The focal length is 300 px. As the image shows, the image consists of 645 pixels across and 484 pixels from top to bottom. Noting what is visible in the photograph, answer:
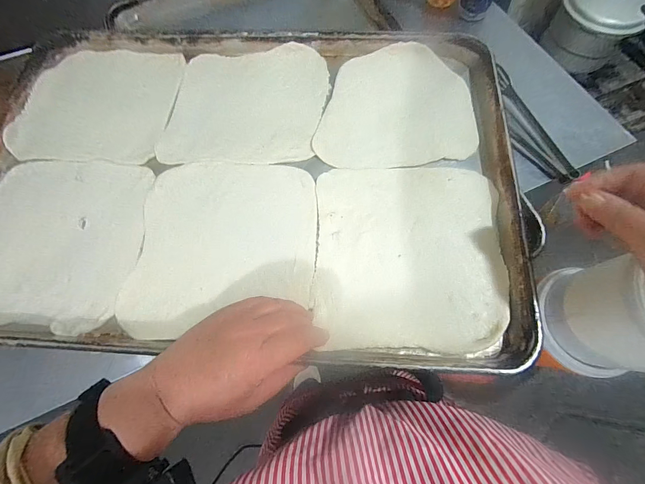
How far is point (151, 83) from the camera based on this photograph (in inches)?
16.16

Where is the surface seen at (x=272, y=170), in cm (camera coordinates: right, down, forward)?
(-5.7, -8.2, 35.1)

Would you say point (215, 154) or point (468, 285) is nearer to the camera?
point (468, 285)

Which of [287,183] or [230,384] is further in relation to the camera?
[287,183]

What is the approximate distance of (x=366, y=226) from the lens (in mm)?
327

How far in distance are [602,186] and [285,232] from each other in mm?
273

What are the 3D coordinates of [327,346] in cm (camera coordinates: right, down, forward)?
(0.4, 9.7, 28.1)

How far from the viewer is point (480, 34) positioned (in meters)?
0.743

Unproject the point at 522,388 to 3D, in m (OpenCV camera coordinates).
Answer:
(0.814, 0.599, 1.239)

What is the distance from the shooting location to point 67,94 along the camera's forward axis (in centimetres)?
41.0

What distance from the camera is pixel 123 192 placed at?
35.0 cm

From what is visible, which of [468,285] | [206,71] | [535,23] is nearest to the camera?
[468,285]

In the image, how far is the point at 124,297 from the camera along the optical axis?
1.014ft

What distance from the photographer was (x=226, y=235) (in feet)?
1.071

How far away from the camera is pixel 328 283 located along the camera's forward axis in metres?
0.308

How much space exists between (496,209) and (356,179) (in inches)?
6.09

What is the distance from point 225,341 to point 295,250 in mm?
122

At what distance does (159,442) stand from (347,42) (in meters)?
0.473

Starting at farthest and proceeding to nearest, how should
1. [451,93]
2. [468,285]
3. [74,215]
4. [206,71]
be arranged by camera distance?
[206,71] > [451,93] > [74,215] > [468,285]

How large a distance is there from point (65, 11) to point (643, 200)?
1160mm

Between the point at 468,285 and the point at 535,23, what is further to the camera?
the point at 535,23

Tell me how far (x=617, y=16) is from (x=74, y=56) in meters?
1.559

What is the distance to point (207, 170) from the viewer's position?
0.355m
